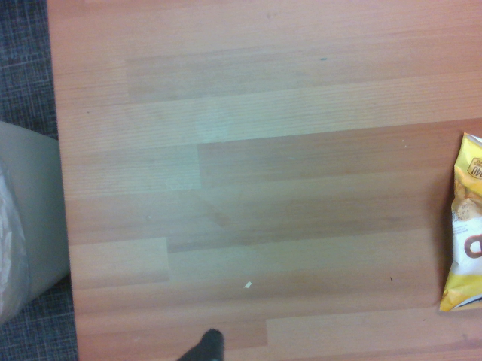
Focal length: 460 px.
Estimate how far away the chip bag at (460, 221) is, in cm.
43.0
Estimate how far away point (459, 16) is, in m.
0.43
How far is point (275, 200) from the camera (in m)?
0.43
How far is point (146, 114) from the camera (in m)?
0.44
